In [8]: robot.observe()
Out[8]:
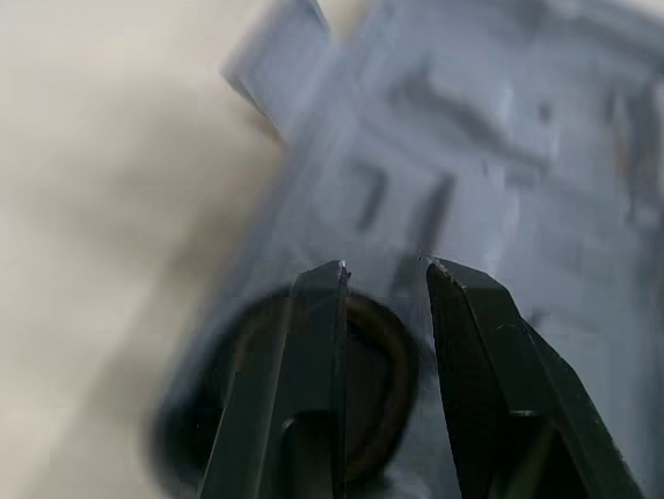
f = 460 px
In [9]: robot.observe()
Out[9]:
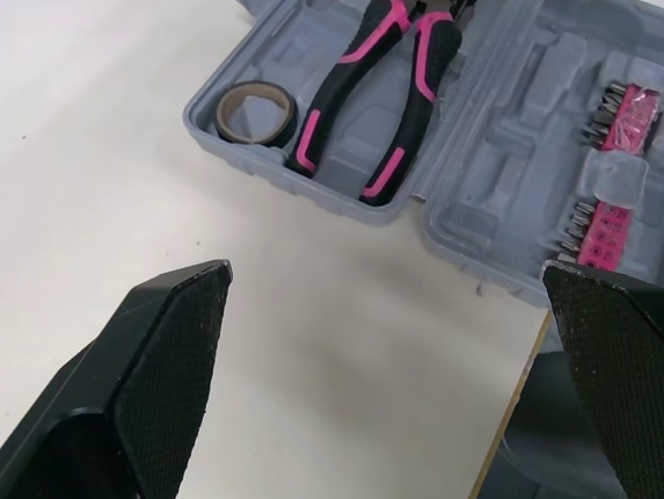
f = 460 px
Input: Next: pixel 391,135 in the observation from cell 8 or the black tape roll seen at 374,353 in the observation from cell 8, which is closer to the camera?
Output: the black tape roll seen at 374,353 in the observation from cell 8
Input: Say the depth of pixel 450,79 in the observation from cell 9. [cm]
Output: about 25 cm
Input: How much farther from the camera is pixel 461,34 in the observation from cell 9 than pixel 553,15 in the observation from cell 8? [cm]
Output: 7 cm
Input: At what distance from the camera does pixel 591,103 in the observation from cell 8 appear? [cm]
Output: about 15 cm
